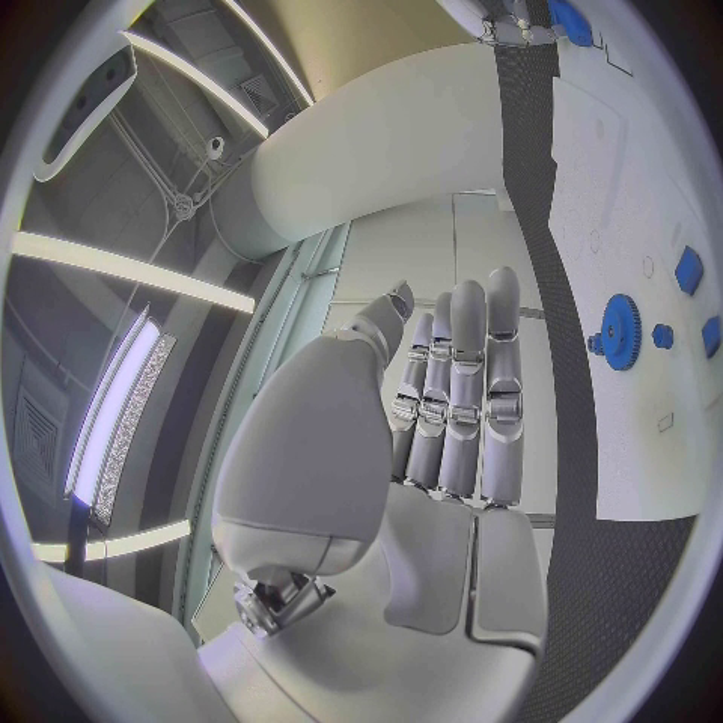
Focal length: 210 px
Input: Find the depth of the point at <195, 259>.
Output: About 1.54 m from the camera.
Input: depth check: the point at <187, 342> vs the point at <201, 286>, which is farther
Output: The point at <187, 342> sits farther back.
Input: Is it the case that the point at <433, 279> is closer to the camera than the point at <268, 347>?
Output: Yes
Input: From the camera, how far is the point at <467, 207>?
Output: Approximately 1.32 m.
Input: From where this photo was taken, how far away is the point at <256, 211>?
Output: About 1.33 m from the camera.
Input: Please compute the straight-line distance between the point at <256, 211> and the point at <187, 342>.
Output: Estimated: 1.00 m.
